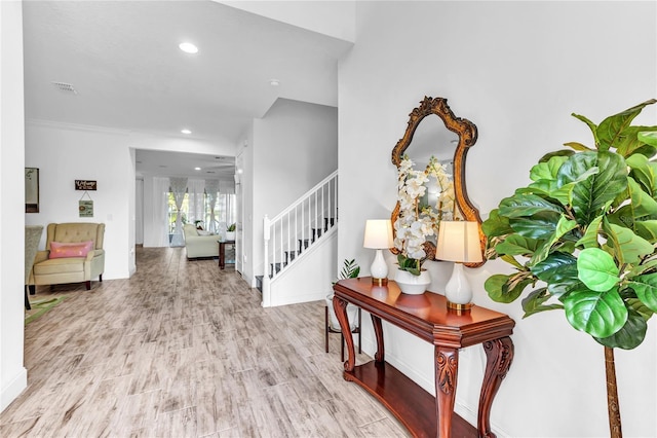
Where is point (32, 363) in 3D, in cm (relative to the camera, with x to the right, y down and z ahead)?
(-239, 117, 244)

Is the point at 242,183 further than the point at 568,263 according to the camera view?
Yes

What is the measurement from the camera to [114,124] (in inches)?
210

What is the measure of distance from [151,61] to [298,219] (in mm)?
2885

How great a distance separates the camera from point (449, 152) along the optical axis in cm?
187

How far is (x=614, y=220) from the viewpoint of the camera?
2.58 feet

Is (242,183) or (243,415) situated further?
(242,183)

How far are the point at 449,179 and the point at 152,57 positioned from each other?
3127mm

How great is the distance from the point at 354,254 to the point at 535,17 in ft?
6.70

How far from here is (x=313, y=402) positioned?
1.98 metres

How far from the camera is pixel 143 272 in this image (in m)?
6.29

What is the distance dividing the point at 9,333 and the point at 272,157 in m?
3.79

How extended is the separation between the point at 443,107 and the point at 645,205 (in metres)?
1.35

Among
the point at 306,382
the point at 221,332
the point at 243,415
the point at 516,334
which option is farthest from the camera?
the point at 221,332

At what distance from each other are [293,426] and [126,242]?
5.35m

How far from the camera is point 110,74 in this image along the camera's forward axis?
342 cm

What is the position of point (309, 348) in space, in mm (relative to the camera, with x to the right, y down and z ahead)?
(-175, 1188, 2787)

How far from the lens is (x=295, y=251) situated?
15.5 feet

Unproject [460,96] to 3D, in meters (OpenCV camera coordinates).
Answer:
(0.78, -0.73, 1.79)

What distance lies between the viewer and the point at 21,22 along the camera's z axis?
2.09 meters

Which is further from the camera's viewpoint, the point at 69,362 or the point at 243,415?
the point at 69,362

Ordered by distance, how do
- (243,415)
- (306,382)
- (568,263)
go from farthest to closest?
(306,382)
(243,415)
(568,263)

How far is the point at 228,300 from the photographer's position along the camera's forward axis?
430cm
